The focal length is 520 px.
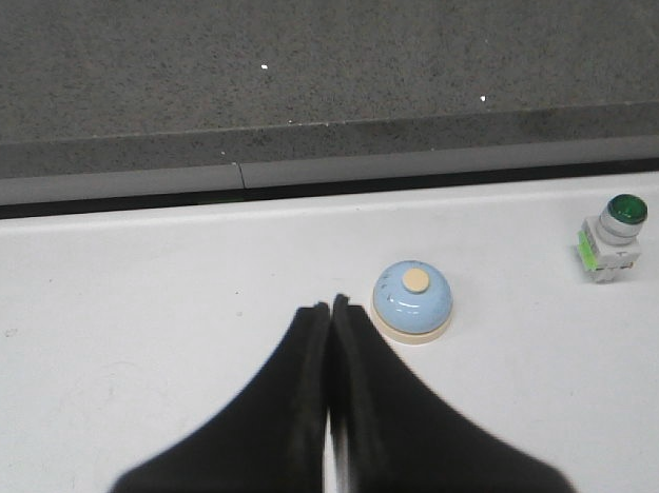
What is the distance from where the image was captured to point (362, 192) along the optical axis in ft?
1.61

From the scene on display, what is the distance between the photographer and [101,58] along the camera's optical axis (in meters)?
0.46

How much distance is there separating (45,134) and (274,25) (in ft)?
0.74

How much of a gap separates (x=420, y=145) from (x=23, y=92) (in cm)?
34.1

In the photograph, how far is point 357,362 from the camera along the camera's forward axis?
9.1cm

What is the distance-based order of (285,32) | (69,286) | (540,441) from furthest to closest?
(285,32), (69,286), (540,441)

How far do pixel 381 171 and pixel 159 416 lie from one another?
0.897ft

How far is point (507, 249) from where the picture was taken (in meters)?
0.45

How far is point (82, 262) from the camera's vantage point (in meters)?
0.45

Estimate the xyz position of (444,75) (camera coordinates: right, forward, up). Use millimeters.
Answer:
(97, 432, 145)

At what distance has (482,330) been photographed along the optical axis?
15.92 inches

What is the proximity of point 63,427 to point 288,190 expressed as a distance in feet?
0.86

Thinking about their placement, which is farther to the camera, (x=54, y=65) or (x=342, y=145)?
(x=54, y=65)

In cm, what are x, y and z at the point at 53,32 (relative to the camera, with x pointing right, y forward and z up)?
(-26.6, 49.2, 20.7)

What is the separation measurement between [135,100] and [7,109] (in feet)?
0.34

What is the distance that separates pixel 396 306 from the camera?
386 millimetres

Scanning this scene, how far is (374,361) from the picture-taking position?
3.62 inches

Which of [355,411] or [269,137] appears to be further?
[269,137]

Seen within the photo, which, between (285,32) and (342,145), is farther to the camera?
(285,32)

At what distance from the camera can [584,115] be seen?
16.15 inches

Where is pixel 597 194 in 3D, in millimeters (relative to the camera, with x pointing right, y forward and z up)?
(244, 473, 48)

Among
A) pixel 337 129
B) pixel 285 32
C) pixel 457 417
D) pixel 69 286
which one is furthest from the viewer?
pixel 285 32

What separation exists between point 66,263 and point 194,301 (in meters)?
0.12
